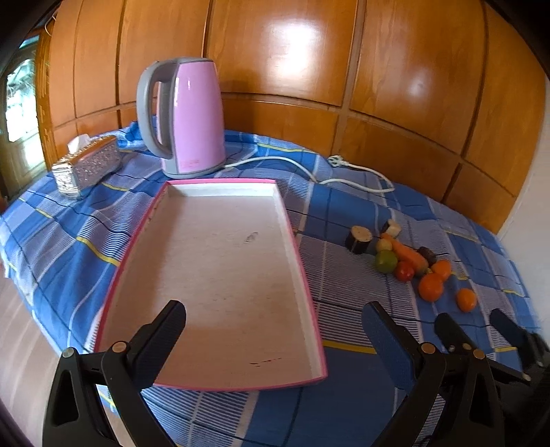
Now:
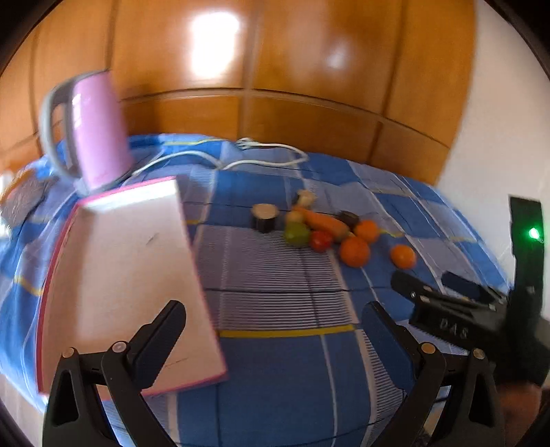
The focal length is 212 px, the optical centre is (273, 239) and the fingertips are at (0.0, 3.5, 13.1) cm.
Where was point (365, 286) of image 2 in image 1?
[433, 320]
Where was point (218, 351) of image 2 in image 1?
[320, 356]
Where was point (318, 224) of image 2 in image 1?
[404, 256]
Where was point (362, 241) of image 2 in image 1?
[438, 279]
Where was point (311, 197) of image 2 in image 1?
[398, 228]
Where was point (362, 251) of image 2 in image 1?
[438, 288]
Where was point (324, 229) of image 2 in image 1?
[408, 261]
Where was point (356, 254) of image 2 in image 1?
[432, 290]
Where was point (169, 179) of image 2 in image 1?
[270, 182]
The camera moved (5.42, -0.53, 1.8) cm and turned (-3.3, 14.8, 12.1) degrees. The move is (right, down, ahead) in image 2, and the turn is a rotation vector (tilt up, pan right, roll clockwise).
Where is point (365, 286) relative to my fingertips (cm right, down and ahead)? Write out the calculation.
Same point in image 1: (433, 320)
Lens distortion: too large to triangulate
Depth by eye ≈ 23.7 cm
Right of the camera ≈ 11.3 cm
Down from the camera ≈ 5.7 cm
Offset = (right, down, depth) − fingertips = (11.3, 5.7, 23.7) − (0.0, 3.5, 13.1) = (11.3, 2.2, 10.6) cm
Would closing now pinch that exact spot? no
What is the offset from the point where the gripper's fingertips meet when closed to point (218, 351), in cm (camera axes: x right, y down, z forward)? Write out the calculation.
Same point in image 1: (320, 356)
Lens distortion: too large to triangulate
Depth by eye ≈ 13.1 cm
Right of the camera ≈ -3.9 cm
Down from the camera ≈ 7.9 cm
Offset = (right, down, depth) − fingertips = (-3.9, 7.9, 13.1) − (0.0, 3.5, 13.1) = (-3.9, 4.4, 0.0) cm
Would closing now pinch that exact spot? no
